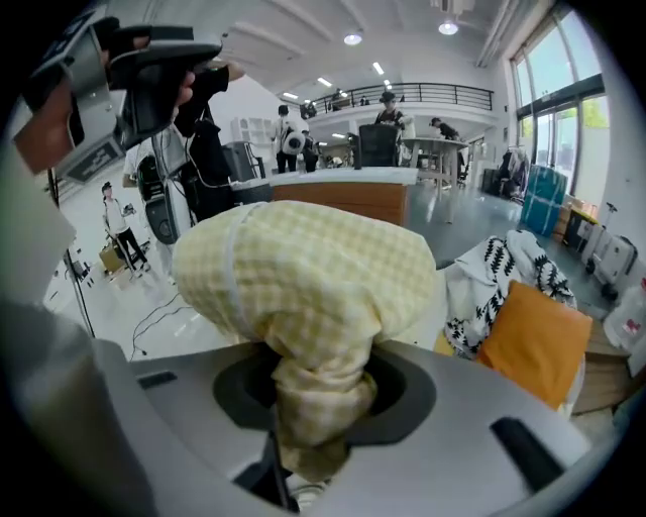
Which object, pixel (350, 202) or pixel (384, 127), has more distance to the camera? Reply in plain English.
Of the two, pixel (350, 202) and pixel (384, 127), the farther is pixel (384, 127).
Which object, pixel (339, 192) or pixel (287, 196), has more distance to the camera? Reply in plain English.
Of the two, pixel (339, 192) and pixel (287, 196), the farther is pixel (287, 196).
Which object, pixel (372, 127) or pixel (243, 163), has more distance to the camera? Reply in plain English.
Of the two, pixel (372, 127) and pixel (243, 163), the farther is pixel (243, 163).
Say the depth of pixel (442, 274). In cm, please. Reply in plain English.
The photo places pixel (442, 274) at a depth of 71.2cm.
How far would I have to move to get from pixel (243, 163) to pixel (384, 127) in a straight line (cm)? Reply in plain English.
From pixel (243, 163) to pixel (384, 127) it is 196.9cm.
